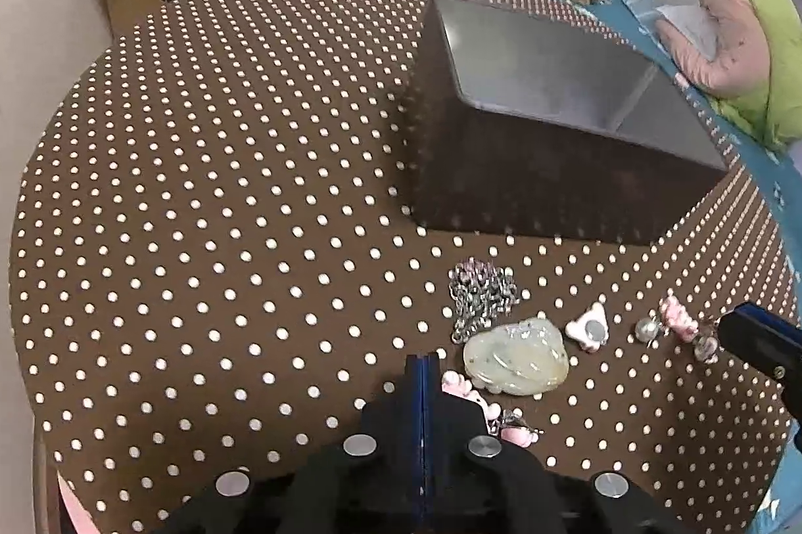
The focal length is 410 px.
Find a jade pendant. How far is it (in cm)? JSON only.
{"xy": [517, 364], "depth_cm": 14.6}
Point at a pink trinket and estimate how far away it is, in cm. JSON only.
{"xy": [680, 318], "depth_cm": 18.1}
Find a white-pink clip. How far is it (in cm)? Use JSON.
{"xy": [589, 328], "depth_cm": 16.4}
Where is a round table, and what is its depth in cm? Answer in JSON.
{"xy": [213, 232], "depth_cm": 15.3}
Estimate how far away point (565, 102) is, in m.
0.229
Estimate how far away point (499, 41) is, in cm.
19.0
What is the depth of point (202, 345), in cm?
13.0
